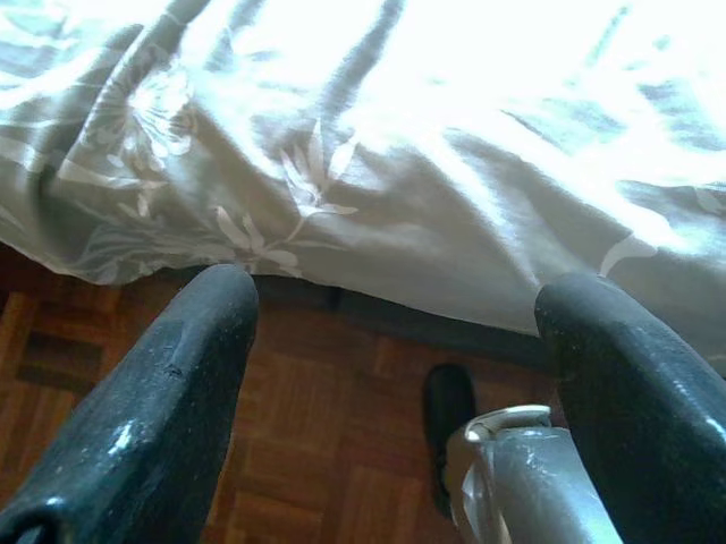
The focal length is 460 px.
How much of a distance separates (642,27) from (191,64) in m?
0.245

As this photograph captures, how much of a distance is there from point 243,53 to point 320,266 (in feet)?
0.441

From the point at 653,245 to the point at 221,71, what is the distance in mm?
249

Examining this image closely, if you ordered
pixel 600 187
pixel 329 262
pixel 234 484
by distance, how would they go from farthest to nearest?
pixel 234 484 > pixel 329 262 > pixel 600 187

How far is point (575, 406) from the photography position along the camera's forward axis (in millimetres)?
87

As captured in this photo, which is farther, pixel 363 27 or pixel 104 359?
pixel 104 359

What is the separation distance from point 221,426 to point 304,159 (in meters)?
0.194

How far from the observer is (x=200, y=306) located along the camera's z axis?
0.078 metres

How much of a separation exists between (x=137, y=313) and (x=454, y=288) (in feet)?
1.932

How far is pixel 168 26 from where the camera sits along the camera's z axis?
261 mm

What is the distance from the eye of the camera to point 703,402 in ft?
0.195

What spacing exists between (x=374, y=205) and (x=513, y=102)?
0.090 meters

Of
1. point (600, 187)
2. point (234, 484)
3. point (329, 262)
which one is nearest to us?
point (600, 187)

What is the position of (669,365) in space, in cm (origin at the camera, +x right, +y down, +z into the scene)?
(4.4, 1.4, 6.5)

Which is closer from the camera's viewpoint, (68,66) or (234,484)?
(68,66)

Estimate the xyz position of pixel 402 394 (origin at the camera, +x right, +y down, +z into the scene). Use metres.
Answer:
(0.056, 0.185, 0.685)

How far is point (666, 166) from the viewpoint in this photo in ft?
0.754

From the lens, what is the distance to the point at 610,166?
0.764ft

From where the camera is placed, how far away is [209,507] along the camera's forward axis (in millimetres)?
75

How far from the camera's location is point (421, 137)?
24.2 cm

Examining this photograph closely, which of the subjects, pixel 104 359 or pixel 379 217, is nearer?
pixel 379 217

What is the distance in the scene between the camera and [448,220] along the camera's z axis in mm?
249

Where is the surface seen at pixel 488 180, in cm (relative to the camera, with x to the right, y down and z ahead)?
(6.5, -4.7, 23.9)
